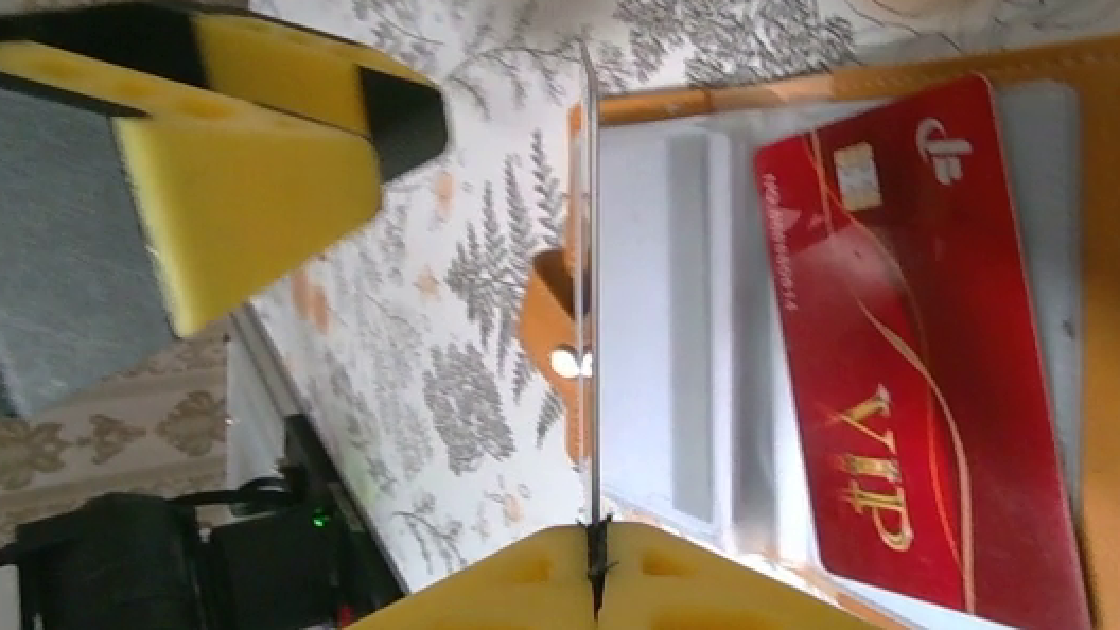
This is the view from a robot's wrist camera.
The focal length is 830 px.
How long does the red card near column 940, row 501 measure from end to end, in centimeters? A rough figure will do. 8 centimeters
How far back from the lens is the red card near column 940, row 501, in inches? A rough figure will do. 5 inches
